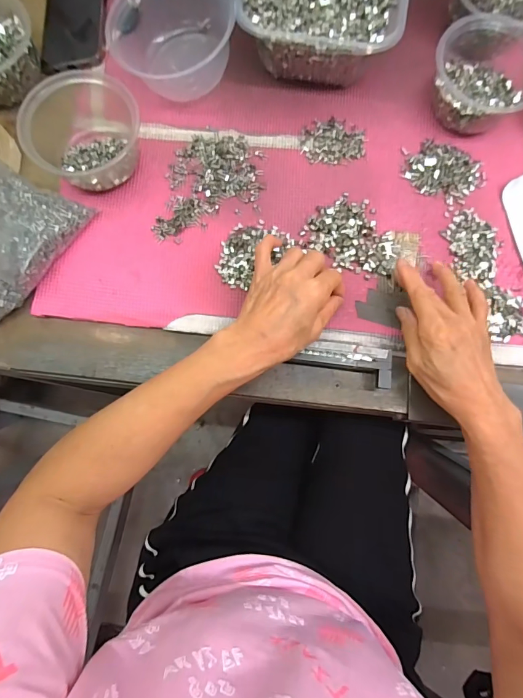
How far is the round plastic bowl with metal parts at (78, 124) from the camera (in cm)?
41.3
